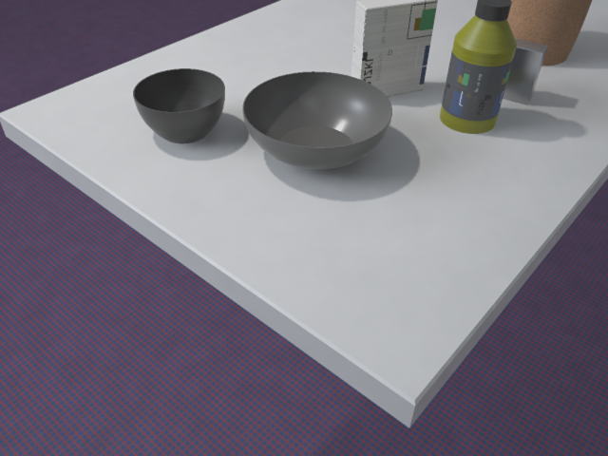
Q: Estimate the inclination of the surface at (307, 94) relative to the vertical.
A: 32 degrees
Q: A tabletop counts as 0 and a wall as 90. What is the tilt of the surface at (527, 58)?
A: 90 degrees
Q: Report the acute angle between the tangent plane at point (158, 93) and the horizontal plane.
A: 72 degrees
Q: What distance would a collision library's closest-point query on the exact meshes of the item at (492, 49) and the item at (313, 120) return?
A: 0.072 meters
